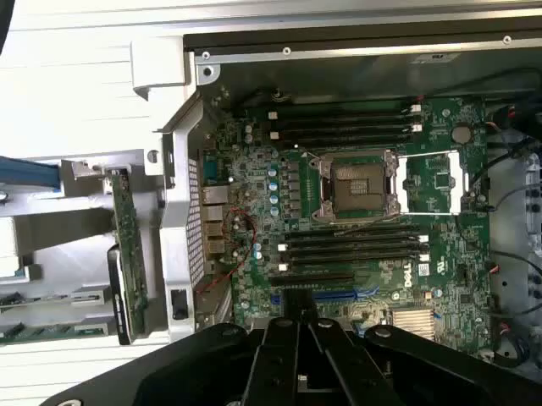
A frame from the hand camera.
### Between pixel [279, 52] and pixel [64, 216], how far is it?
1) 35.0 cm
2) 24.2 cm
2)

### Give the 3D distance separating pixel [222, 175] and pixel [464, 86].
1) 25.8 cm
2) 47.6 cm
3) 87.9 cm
1)

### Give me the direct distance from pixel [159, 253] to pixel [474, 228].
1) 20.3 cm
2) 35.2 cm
2)

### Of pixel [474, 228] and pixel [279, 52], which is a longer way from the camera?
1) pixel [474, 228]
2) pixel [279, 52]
1)

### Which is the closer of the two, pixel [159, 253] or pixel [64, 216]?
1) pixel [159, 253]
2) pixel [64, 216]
2)

